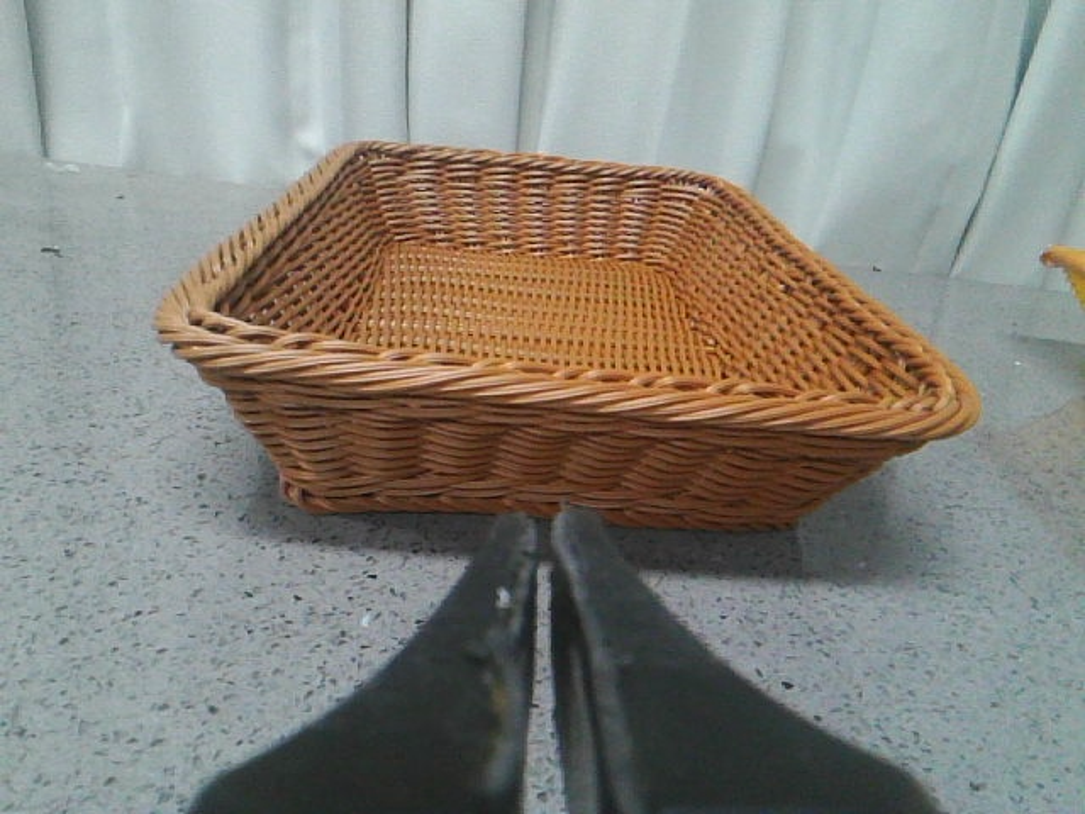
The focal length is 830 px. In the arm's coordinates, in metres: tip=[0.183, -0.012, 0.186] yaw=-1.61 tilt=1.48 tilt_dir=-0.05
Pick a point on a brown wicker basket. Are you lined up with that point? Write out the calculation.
Brown wicker basket: pixel (443, 329)
Where the gripper would land if it went straight down: below the picture
Error right in the picture ≈ -0.030 m
Error up in the picture ≈ 0.267 m
Picture right, in the arm's axes = (cos(yaw), sin(yaw)) = (cos(-1.61), sin(-1.61)) = (-0.039, -0.999)
Picture up, in the arm's axes = (-sin(yaw), cos(yaw)) = (0.999, -0.039)
Move = error right × picture right + error up × picture up = -0.030 × (-0.039, -0.999) + 0.267 × (0.999, -0.039) = (0.268, 0.020) m
Goal = tip + move = (0.183, -0.012) + (0.268, 0.020) = (0.451, 0.008) m
Length of the move = √(0.268² + 0.020²) = 0.269 m
Lined up (within 0.02 m)? 0.269 ≥ 0.02, so no
